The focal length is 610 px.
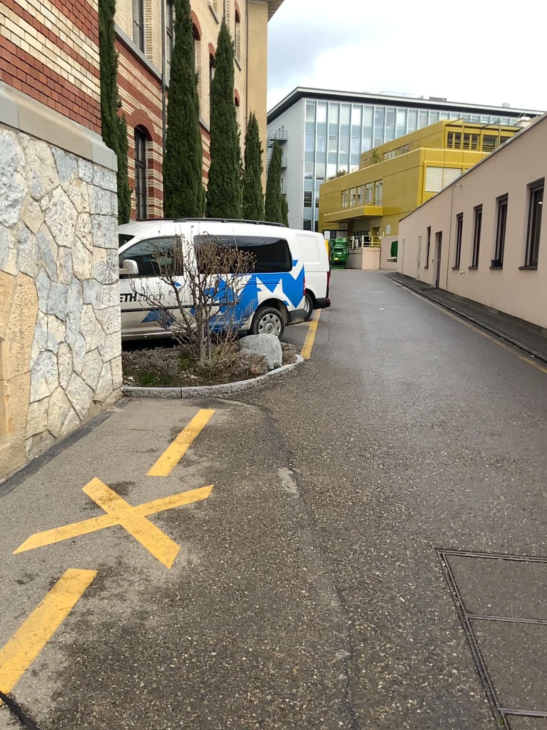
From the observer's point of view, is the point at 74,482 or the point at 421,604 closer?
the point at 421,604

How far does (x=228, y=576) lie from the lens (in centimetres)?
284

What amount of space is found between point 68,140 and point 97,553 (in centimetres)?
313

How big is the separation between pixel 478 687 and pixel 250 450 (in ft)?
8.39

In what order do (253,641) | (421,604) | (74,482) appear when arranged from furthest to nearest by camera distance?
1. (74,482)
2. (421,604)
3. (253,641)

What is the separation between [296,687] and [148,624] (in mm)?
668

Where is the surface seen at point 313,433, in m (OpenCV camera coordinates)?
(0.34, 0.63, 4.98)

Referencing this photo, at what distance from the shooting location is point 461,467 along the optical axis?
14.1 feet

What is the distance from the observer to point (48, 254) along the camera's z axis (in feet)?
14.4

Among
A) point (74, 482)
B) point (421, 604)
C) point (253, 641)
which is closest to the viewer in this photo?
point (253, 641)

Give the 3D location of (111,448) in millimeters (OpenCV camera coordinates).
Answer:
(-1192, 670, 4480)

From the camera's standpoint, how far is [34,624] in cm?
241

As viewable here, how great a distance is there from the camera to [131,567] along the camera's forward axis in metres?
2.87

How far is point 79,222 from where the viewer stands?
4.89m

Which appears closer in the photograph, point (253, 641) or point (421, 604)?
point (253, 641)

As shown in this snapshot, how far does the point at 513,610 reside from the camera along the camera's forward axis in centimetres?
267

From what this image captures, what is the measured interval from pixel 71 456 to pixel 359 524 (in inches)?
83.2

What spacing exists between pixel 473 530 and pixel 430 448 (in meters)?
1.32

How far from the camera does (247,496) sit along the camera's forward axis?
12.3 ft

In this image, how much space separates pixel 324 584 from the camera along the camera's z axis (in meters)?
2.81

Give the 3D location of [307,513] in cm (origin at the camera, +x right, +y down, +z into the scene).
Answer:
(21, 92, 356)

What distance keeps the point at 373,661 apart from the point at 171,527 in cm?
137
